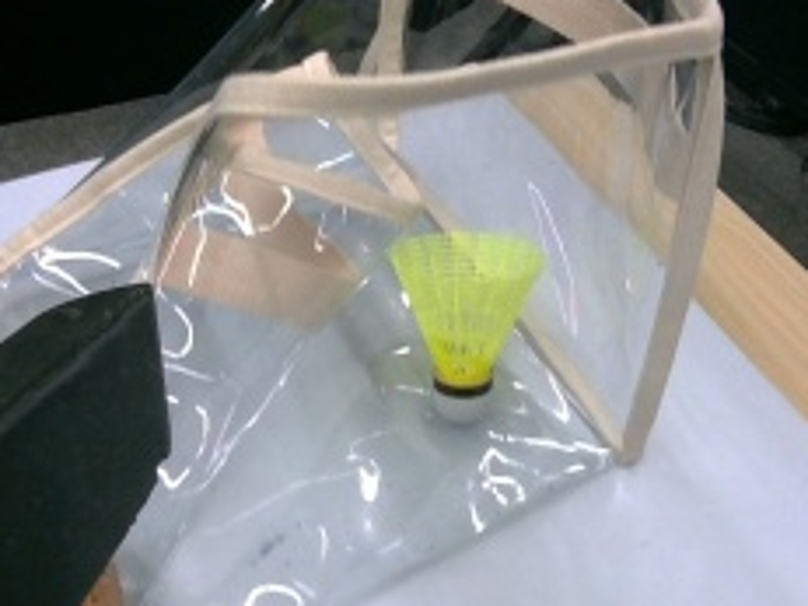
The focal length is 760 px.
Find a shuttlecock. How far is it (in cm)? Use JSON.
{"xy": [466, 271], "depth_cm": 31.2}
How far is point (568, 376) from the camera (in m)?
0.364
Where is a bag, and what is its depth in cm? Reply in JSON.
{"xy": [404, 204], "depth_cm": 31.0}
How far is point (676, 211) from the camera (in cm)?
24.2
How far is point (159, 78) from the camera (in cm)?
125.6
